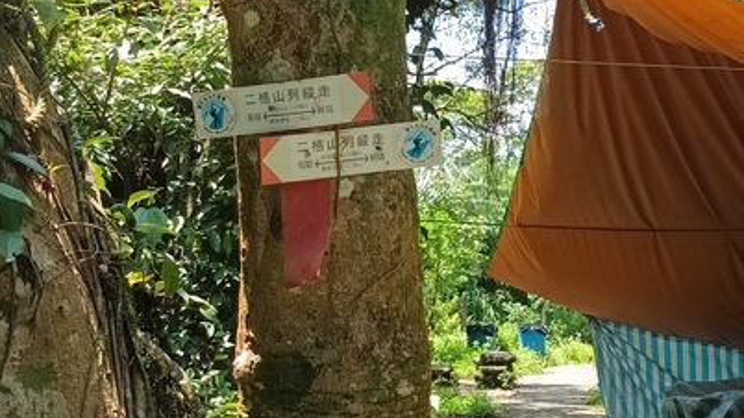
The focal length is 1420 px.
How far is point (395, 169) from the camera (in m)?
1.568
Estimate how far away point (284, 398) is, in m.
1.559
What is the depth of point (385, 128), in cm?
156.0
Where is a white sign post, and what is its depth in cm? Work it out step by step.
Position in the image: (350, 152)
Opposite edges: (261, 161), (441, 141)
Apparent size = sqrt((441 - 261)^2 + (161 - 141)^2) = 181 px
Actual size ≈ 19.8 cm
Depth = focal length * actual size / apparent size = 1420 * 19.8 / 181 = 155.3 cm
